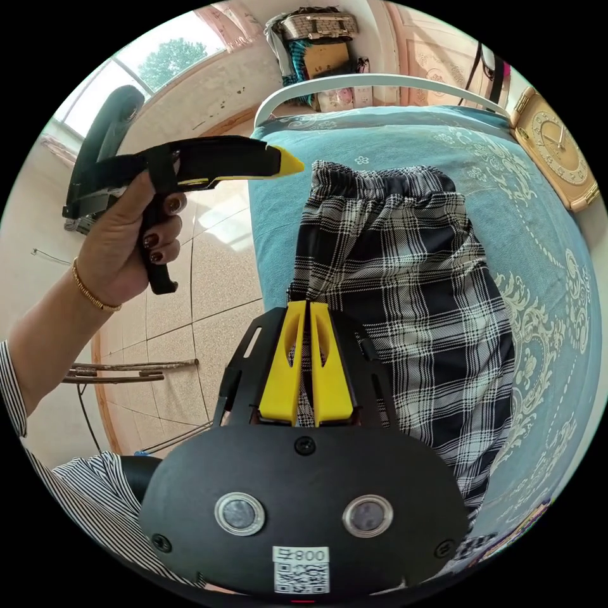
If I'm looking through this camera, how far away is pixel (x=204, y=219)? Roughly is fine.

98cm

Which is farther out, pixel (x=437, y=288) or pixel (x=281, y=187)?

pixel (x=281, y=187)

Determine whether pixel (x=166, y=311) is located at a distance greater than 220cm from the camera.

nope

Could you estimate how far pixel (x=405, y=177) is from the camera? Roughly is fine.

14cm

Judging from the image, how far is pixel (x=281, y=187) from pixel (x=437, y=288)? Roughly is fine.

23cm

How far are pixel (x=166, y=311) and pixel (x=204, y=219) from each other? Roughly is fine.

65cm

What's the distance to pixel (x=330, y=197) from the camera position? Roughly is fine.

16cm

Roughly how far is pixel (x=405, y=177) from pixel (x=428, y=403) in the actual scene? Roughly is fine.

24cm

